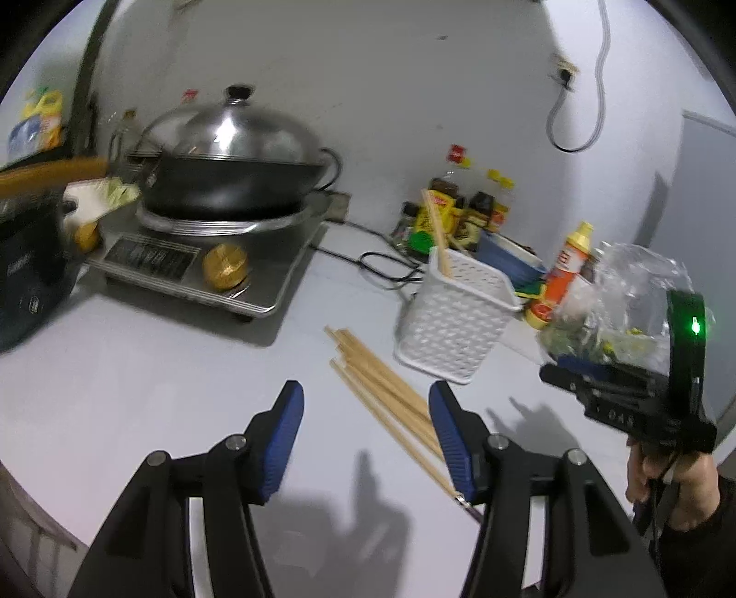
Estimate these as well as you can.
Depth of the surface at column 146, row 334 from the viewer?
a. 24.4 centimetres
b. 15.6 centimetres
a
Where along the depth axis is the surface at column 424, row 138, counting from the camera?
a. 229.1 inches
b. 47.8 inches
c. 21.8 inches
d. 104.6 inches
c
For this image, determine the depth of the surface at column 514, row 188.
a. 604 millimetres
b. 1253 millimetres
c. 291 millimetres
a
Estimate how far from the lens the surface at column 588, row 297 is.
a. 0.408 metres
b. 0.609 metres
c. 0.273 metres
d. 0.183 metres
a
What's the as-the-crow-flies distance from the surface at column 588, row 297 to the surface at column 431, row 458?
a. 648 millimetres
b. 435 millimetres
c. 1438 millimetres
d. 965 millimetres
b
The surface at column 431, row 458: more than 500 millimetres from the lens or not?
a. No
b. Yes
a
